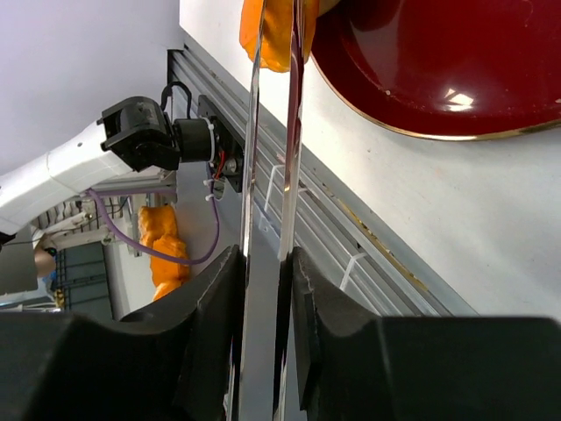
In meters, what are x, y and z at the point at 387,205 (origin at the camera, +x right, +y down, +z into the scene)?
(0.074, -0.007, 0.240)

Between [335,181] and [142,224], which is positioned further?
[142,224]

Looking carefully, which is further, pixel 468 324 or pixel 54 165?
pixel 54 165

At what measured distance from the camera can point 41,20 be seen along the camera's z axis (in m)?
0.572

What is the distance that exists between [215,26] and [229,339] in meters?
0.480

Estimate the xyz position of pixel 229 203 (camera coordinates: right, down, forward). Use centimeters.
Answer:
(-7.8, -1.8, 52.2)

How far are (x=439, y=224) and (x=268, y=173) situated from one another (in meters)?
0.237

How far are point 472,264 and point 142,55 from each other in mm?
705

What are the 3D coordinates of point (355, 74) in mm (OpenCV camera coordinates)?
(51, -97, 234)

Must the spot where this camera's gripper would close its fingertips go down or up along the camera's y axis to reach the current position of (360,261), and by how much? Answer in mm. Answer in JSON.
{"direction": "down", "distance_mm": 22}

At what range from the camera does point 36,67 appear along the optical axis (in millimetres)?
605

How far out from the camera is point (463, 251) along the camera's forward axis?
193mm

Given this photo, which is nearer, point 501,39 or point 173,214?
point 501,39

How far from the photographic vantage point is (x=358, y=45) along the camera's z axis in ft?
0.771

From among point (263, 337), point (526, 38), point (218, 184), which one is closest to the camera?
point (526, 38)

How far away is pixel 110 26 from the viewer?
2.030 feet

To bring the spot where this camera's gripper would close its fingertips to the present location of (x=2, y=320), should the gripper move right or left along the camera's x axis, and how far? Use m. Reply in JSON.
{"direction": "left", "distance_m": 0.021}

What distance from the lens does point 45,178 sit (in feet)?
1.401

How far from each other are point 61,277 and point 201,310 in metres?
3.163

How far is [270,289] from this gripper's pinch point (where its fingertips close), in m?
0.291

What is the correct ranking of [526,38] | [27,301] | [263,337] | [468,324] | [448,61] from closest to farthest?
[468,324] < [526,38] < [448,61] < [263,337] < [27,301]

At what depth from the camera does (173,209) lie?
0.892 m

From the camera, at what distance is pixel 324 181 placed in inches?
12.75

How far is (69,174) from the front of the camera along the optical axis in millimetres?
432

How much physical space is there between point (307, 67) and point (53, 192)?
36.4 cm

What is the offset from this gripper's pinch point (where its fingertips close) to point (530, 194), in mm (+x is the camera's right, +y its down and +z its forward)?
(123, -27, 9)

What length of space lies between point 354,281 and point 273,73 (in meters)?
0.223
